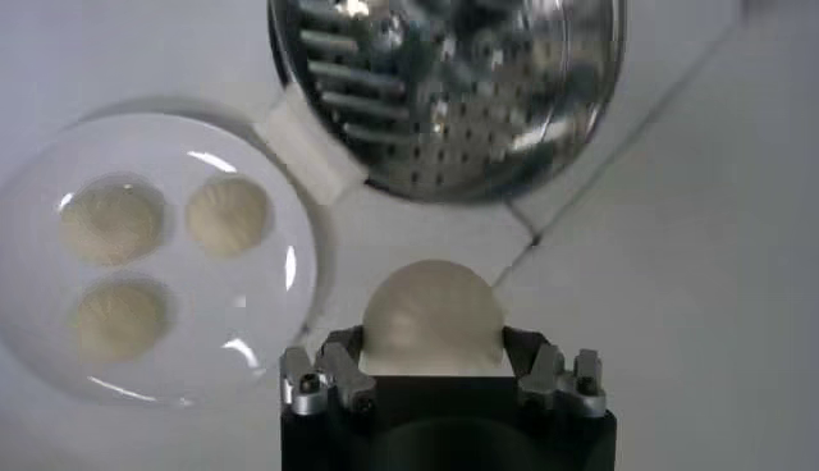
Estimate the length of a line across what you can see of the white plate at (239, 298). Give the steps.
Actual span ≈ 31.2 cm
Opposite edges: (158, 115), (158, 403)
Span in the image = 403 - 115 = 288 px
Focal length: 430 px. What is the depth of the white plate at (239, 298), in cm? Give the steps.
Distance from the camera = focal length * actual span / span in the image = 430 * 31.2 / 288 = 46.6 cm
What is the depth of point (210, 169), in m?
0.457
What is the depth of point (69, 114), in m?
0.418
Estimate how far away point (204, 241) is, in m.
0.455
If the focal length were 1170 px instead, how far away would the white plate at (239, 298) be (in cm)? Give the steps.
Distance from the camera = focal length * actual span / span in the image = 1170 * 31.2 / 288 = 126.8 cm
